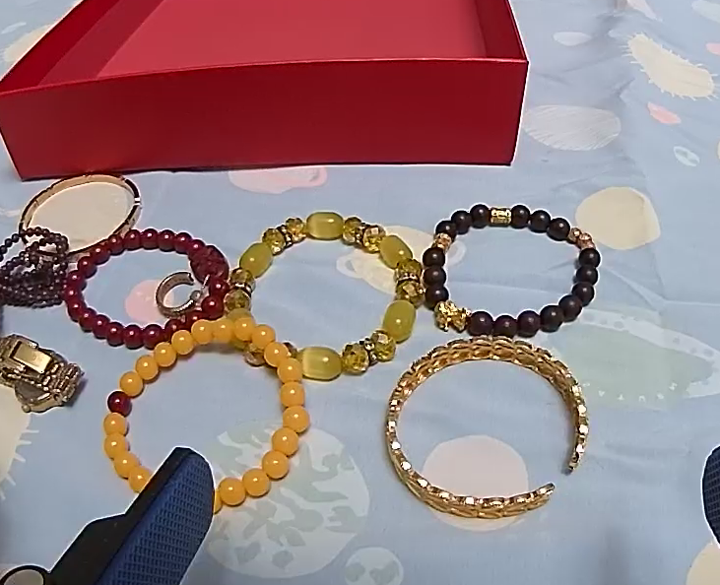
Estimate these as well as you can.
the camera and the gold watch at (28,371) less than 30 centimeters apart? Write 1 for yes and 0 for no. 1
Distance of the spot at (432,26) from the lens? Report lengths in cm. About 34.9 centimeters from the camera.
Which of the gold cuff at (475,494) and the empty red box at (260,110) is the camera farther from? I think the empty red box.
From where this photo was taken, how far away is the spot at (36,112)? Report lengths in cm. Approximately 23.6 centimeters.
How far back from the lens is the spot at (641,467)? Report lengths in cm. 15.4 centimeters from the camera.
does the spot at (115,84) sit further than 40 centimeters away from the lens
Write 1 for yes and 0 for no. 0
